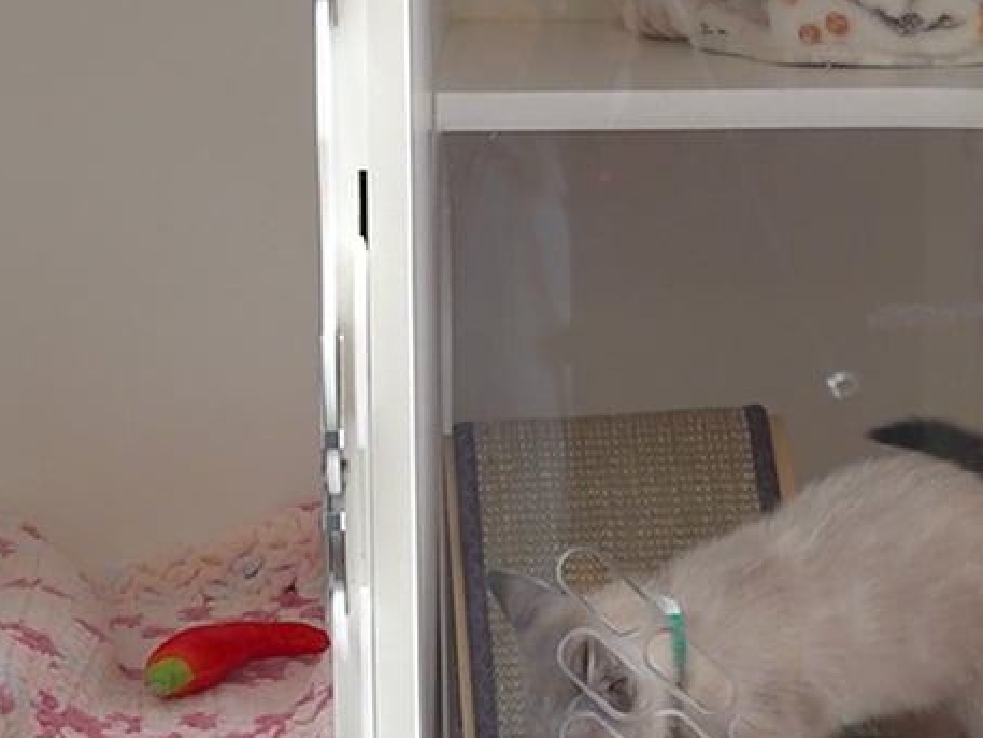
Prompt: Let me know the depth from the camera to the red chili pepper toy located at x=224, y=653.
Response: The red chili pepper toy located at x=224, y=653 sits about 212.4 cm away.

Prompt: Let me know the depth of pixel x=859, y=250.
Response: Pixel x=859, y=250 sits about 176.1 cm away.

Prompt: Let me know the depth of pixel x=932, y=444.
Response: Pixel x=932, y=444 sits about 178.8 cm away.

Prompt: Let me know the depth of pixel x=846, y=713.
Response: Pixel x=846, y=713 sits about 177.8 cm away.

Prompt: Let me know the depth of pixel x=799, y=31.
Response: Pixel x=799, y=31 sits about 175.0 cm away.

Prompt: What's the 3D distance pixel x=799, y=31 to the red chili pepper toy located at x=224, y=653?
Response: Around 58.7 cm, point to point.

